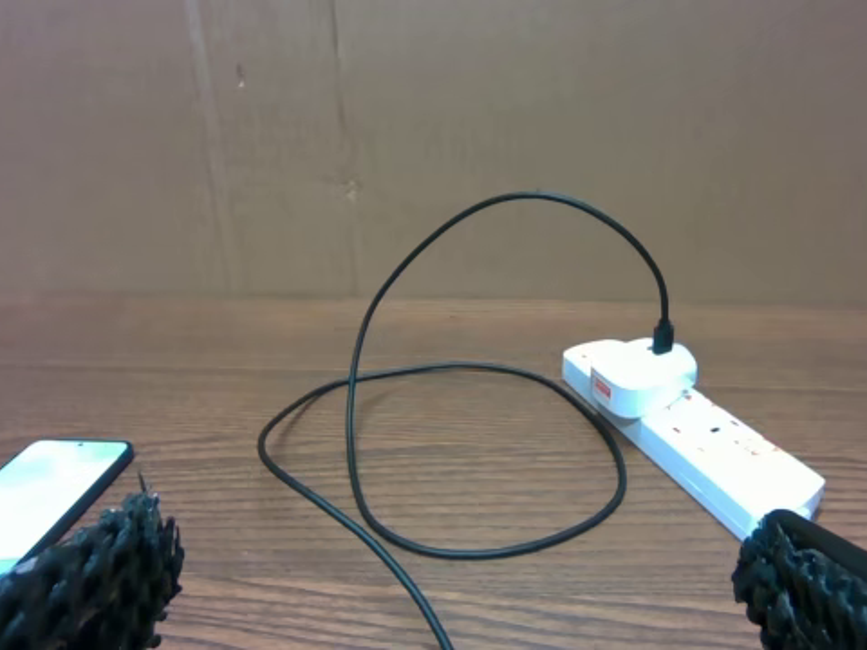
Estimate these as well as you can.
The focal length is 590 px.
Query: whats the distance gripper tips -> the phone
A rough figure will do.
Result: 0.38 m
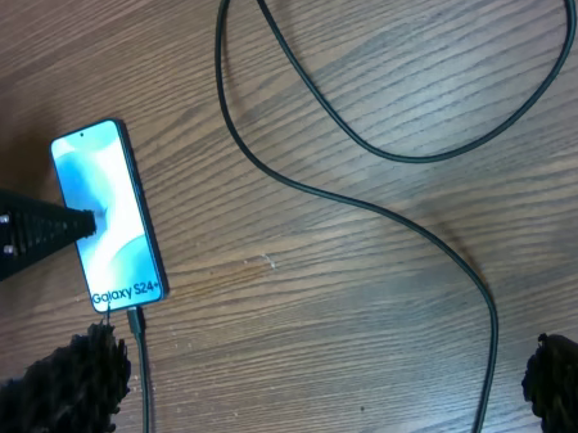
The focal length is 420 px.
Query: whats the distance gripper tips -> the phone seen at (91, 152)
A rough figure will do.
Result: 0.34 m
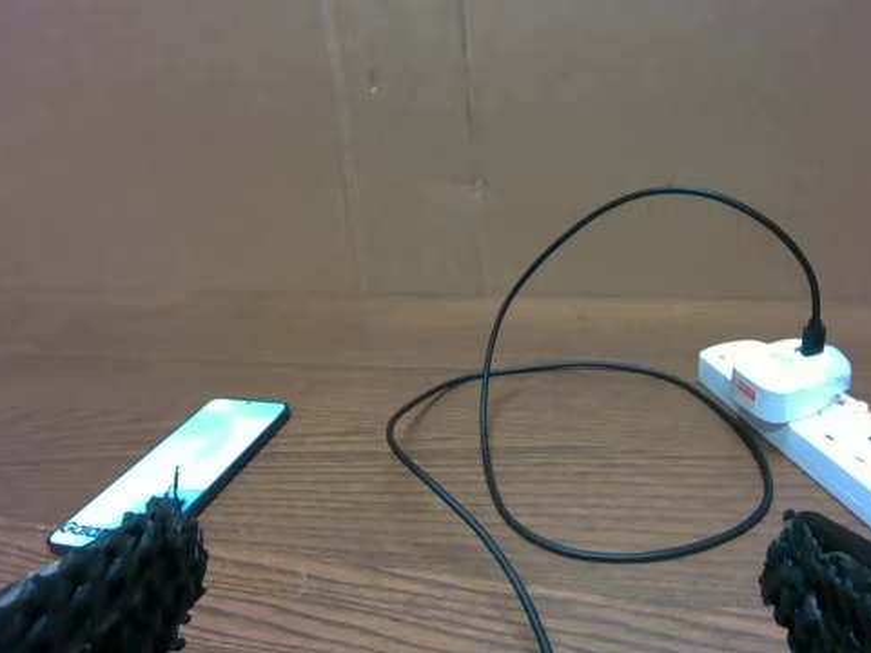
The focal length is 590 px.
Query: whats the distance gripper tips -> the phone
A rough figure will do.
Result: 0.39 m
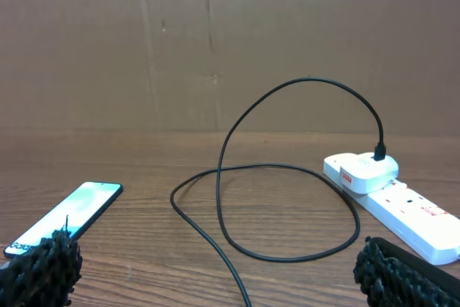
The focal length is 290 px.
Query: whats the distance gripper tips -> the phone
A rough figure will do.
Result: 0.39 m
